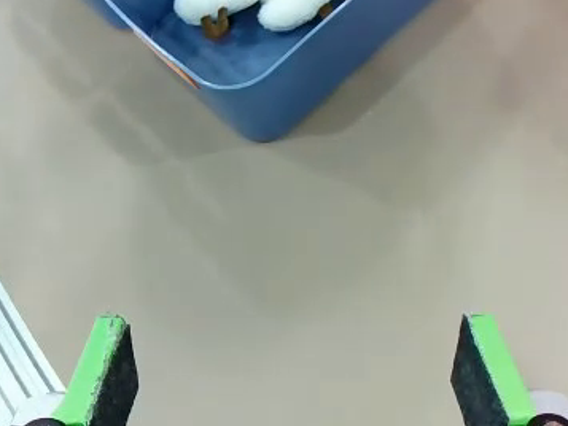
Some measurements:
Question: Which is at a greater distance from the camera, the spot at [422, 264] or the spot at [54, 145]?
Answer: The spot at [54, 145].

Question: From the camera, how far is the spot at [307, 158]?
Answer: 462 millimeters.

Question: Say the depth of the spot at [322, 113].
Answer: 474 millimeters.

